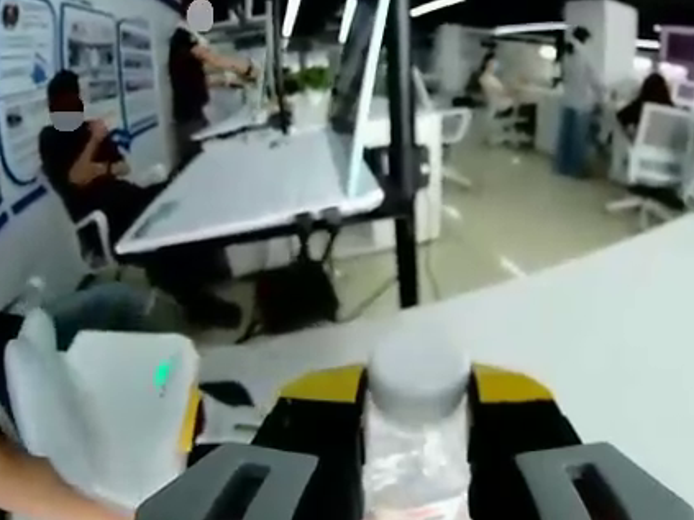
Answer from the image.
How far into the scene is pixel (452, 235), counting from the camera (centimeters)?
About 202.2 cm
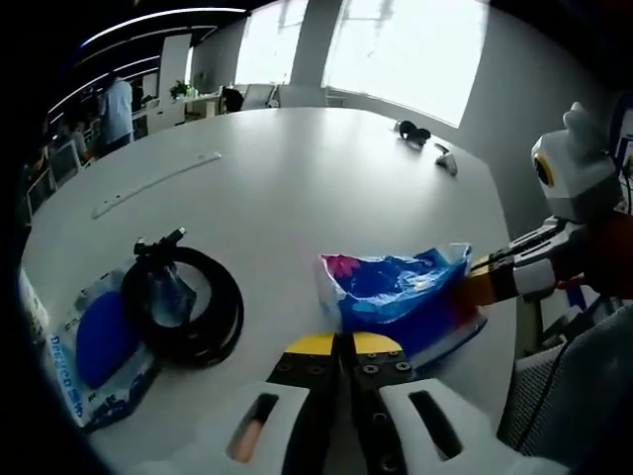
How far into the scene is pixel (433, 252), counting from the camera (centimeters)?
About 17.7 cm
